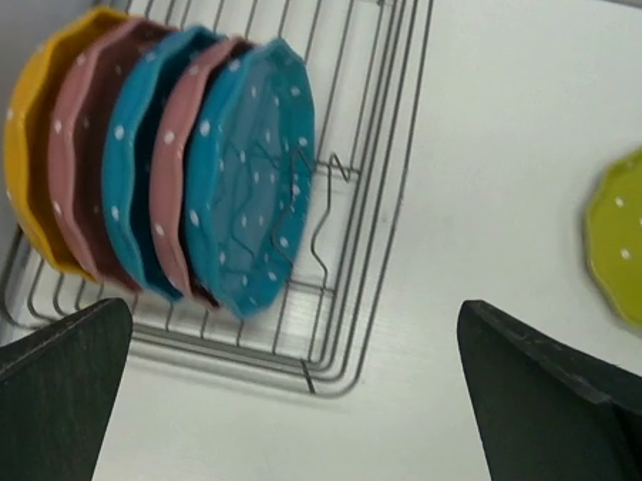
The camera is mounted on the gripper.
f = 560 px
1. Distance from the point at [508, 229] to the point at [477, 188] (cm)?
4.8 centimetres.
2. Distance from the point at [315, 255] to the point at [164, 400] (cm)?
17.8 centimetres.
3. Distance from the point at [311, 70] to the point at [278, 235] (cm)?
17.7 centimetres.
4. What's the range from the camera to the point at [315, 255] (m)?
0.497 metres.
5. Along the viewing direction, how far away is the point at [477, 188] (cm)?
52.2 centimetres.
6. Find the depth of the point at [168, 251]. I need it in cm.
33.3 centimetres.
